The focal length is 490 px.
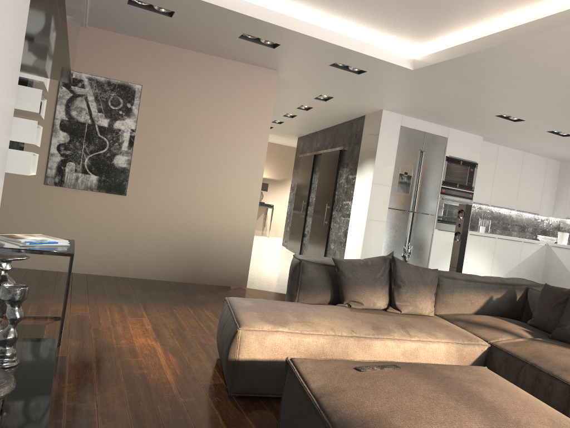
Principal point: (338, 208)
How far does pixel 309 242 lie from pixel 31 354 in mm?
6703

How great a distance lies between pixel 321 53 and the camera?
4.68m

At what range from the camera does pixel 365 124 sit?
7.33 m

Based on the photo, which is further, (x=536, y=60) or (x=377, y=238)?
(x=377, y=238)

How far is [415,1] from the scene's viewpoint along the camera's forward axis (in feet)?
12.1

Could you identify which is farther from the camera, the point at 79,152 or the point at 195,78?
the point at 195,78

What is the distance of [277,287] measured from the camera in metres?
5.93

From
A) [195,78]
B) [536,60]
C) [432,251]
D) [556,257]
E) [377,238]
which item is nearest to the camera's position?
[536,60]

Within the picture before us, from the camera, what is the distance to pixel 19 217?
484 cm

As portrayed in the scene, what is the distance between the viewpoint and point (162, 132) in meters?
5.23

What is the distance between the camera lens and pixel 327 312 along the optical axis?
300 cm

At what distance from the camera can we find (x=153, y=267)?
5.27 meters

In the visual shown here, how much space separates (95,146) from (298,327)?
11.5 ft

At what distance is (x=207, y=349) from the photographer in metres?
3.29

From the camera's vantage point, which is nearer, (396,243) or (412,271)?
(412,271)

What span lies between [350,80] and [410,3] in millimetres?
1845

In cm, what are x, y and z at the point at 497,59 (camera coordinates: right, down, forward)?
(134, -126, 412)

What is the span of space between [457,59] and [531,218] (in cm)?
574

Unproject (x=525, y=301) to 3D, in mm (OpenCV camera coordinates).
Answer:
(1494, 738, 3927)

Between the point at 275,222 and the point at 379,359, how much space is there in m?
10.7

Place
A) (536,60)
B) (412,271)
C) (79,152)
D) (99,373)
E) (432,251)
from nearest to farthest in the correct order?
(99,373), (412,271), (536,60), (79,152), (432,251)

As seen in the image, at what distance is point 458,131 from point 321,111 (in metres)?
2.12

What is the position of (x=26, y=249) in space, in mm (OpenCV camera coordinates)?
(-1810, 236, 2836)
